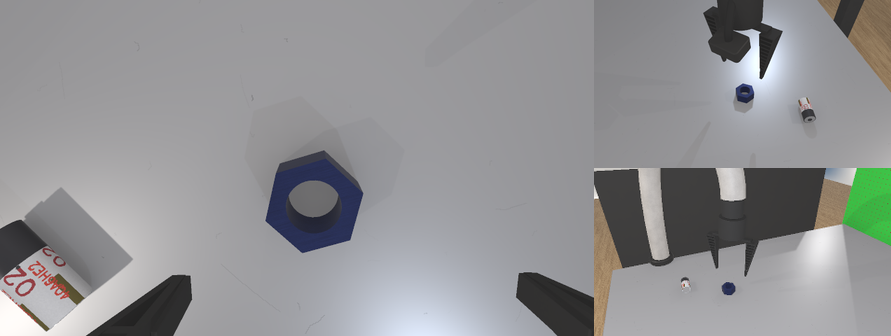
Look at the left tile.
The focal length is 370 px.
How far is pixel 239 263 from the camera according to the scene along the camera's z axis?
189 mm

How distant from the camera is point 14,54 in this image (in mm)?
170

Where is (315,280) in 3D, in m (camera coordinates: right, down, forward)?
(0.010, 0.058, 0.190)

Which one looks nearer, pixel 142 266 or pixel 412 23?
pixel 412 23

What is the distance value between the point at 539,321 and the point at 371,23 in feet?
0.567

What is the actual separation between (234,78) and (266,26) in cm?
2.7

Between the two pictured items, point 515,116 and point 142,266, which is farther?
point 142,266

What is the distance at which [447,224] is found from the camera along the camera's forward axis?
180 mm

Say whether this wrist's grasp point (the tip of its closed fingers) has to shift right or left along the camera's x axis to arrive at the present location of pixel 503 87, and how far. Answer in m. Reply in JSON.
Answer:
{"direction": "right", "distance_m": 0.077}

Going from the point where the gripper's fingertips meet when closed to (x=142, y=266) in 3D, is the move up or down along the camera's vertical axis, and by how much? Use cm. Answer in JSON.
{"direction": "down", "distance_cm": 1.9}

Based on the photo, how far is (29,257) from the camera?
0.172m

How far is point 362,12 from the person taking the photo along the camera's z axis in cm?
16.0

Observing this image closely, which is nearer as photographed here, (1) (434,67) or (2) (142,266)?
(1) (434,67)

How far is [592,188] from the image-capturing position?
17.4cm

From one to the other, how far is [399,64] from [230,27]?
0.254 ft

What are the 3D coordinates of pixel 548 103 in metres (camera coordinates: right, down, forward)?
(0.113, -0.029, 0.166)

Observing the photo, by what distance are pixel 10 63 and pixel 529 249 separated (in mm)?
264

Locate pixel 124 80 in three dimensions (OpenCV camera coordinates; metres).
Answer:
(-0.080, -0.041, 0.171)

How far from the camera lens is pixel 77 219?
0.187m

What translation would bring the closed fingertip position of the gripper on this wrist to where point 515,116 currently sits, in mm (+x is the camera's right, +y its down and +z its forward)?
(84, -56, 67)

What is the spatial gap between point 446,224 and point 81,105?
0.185m

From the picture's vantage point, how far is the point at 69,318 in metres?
0.200

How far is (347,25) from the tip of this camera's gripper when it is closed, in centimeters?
11.3

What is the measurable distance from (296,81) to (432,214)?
92 mm

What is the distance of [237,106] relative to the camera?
17.1 centimetres
